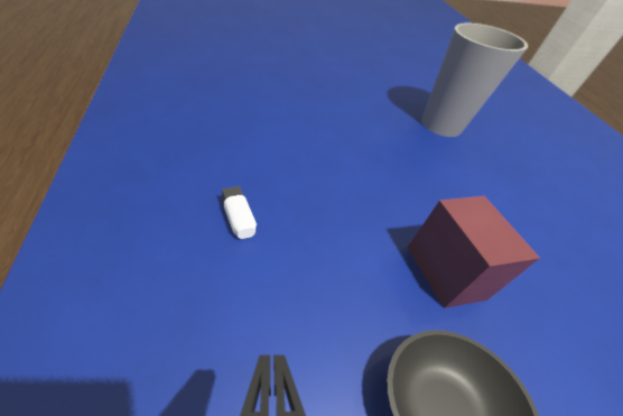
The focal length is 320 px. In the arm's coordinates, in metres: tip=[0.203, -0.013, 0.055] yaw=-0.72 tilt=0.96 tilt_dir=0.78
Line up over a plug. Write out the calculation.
Plug: pixel (239, 212)
Where the gripper would land, going straight down: (258, 408)
Error right in the picture ≈ -0.019 m
Error up in the picture ≈ 0.138 m
Picture right, in the arm's axes = (cos(yaw), sin(yaw)) = (cos(-0.72), sin(-0.72)) = (0.752, -0.659)
Picture up, in the arm's axes = (-sin(yaw), cos(yaw)) = (0.659, 0.752)
Move = error right * picture right + error up * picture up = -0.019 * (0.752, -0.659) + 0.138 * (0.659, 0.752) = (0.077, 0.116) m
Target = tip + move = (0.203, -0.013) + (0.077, 0.116) = (0.280, 0.103) m
Length of the move = sqrt(0.077^2 + 0.116^2) = 0.139 m
Lined up already (within 0.02 m)? 0.139 >= 0.02, so no
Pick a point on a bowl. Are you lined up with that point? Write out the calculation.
Bowl: pixel (465, 414)
Where the gripper would land, going straight down: (258, 408)
Error right in the picture ≈ 0.120 m
Error up in the picture ≈ -0.002 m
Picture right, in the arm's axes = (cos(yaw), sin(yaw)) = (cos(-0.72), sin(-0.72)) = (0.752, -0.659)
Picture up, in the arm's axes = (-sin(yaw), cos(yaw)) = (0.659, 0.752)
Move = error right * picture right + error up * picture up = 0.120 * (0.752, -0.659) + (-0.002) * (0.659, 0.752) = (0.089, -0.081) m
Target = tip + move = (0.203, -0.013) + (0.089, -0.081) = (0.292, -0.094) m
Length of the move = sqrt(0.089^2 + (-0.081)^2) = 0.120 m
Lined up (within 0.02 m)? 0.120 >= 0.02, so no
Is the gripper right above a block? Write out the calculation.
Block: pixel (468, 251)
Where the gripper would land, going straight down: (258, 408)
Error right in the picture ≈ 0.131 m
Error up in the picture ≈ 0.084 m
Picture right, in the arm's axes = (cos(yaw), sin(yaw)) = (cos(-0.72), sin(-0.72)) = (0.752, -0.659)
Picture up, in the arm's axes = (-sin(yaw), cos(yaw)) = (0.659, 0.752)
Move = error right * picture right + error up * picture up = 0.131 * (0.752, -0.659) + 0.084 * (0.659, 0.752) = (0.154, -0.023) m
Target = tip + move = (0.203, -0.013) + (0.154, -0.023) = (0.357, -0.036) m
Length of the move = sqrt(0.154^2 + (-0.023)^2) = 0.156 m
Lined up (within 0.02 m)? 0.156 >= 0.02, so no
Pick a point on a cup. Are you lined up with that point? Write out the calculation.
Cup: pixel (470, 75)
Where the gripper would land, going straight down: (258, 408)
Error right in the picture ≈ 0.207 m
Error up in the picture ≈ 0.298 m
Picture right, in the arm's axes = (cos(yaw), sin(yaw)) = (cos(-0.72), sin(-0.72)) = (0.752, -0.659)
Picture up, in the arm's axes = (-sin(yaw), cos(yaw)) = (0.659, 0.752)
Move = error right * picture right + error up * picture up = 0.207 * (0.752, -0.659) + 0.298 * (0.659, 0.752) = (0.352, 0.088) m
Target = tip + move = (0.203, -0.013) + (0.352, 0.088) = (0.555, 0.075) m
Length of the move = sqrt(0.352^2 + 0.088^2) = 0.363 m
Lined up (within 0.02 m)? 0.363 >= 0.02, so no
